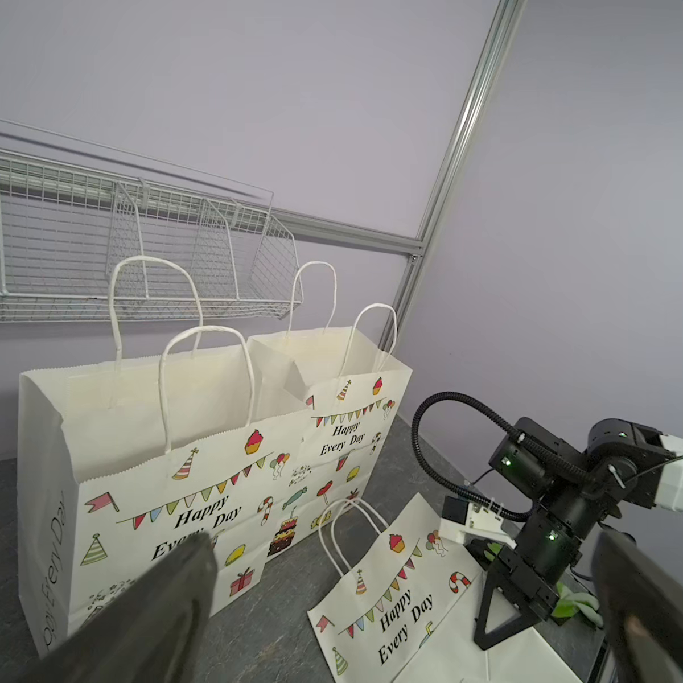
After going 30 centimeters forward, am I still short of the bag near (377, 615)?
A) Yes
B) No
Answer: B)
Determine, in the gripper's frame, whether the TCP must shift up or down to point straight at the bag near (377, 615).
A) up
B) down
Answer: B)
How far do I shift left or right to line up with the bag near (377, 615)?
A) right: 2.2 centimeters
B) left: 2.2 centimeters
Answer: B)
